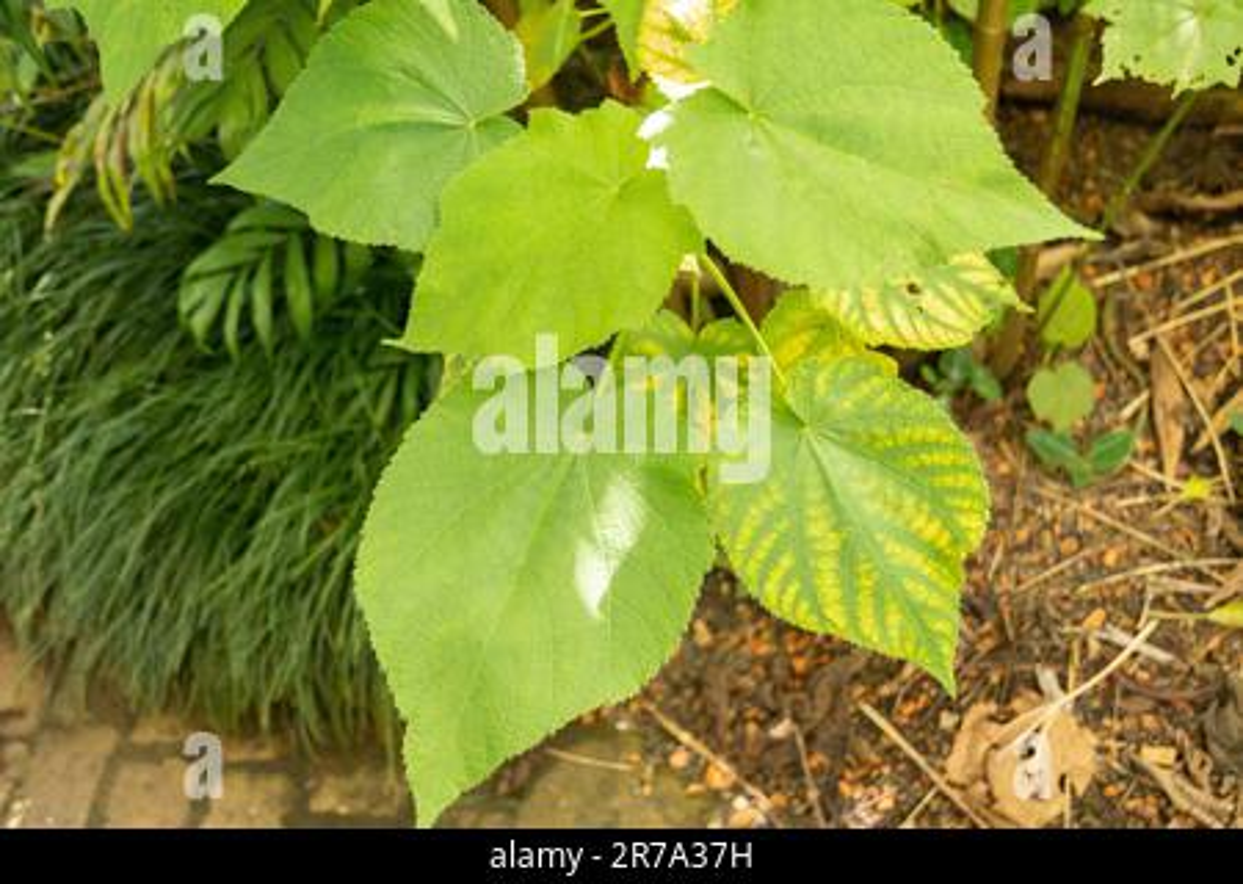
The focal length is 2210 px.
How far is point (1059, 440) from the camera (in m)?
1.374
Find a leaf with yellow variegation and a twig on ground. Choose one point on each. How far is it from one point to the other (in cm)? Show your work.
Leaf with yellow variegation: pixel (860, 515), depth ≈ 90.8 cm
Twig on ground: pixel (1202, 418), depth ≈ 138.3 cm
Gap in the image plane ≈ 26.9 cm
Depth gap = 138.3 − 90.8 = 47.5 cm
Distance = √(gap in the image plane² + depth gap²) = √(26.9² + 47.5²) = 54.6 cm
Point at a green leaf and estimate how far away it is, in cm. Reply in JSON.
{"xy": [517, 589], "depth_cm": 88.2}
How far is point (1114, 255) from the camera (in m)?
1.424
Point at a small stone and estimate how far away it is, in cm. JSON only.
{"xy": [249, 802], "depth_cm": 149.7}
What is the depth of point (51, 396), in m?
1.574
